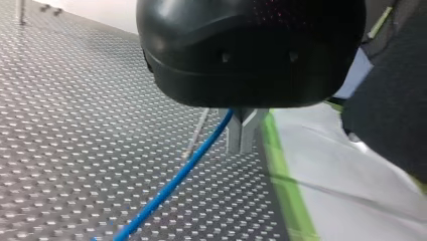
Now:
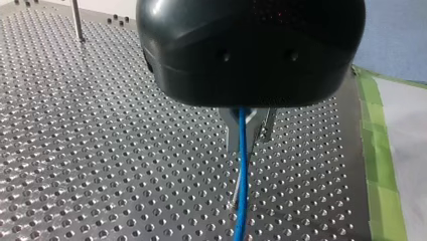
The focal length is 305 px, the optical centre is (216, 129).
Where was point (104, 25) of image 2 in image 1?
[38, 13]
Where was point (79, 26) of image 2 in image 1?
[21, 9]
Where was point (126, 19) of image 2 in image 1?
[59, 10]
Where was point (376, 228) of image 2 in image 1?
[273, 171]
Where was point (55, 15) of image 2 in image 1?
out of view
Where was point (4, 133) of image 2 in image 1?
out of view
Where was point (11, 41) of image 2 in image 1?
out of view
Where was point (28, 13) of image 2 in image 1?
out of view
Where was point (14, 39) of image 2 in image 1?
out of view
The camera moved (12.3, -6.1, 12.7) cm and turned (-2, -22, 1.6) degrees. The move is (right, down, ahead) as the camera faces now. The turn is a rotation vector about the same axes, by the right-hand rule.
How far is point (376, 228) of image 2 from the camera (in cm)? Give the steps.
In image 1: (273, 171)
Lens distortion: small
Without the rotation = (273, 171) rotated by (2, 22, -1.6) degrees = (412, 162)
Disparity in y = 162 - 228 = -66 px
Pixels from centre = 162 - 129 = 33 px
Depth = (focal length * move down - pixels from centre * move ahead) / disparity = (305 * (-6.1) - 33 * 12.7) / (-66) = (-1860.5 - 419.1) / (-66) = -2279.6 / (-66) = 34.5 cm
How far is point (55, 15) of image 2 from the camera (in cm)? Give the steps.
In image 1: out of view, so can't triangulate
Depth by eye ≈ 70.7 cm
